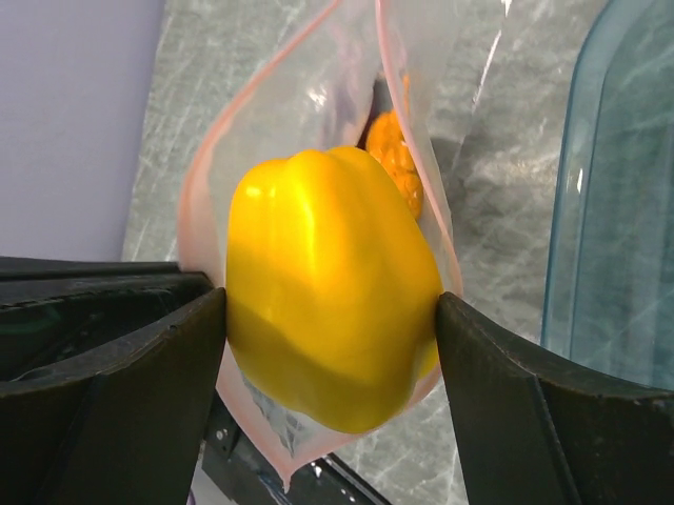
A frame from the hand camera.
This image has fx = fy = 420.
Q1. The gripper tips — how far from the yellow pepper at (335, 286)? Tell me briefly.
A1. 31 millimeters, roughly.

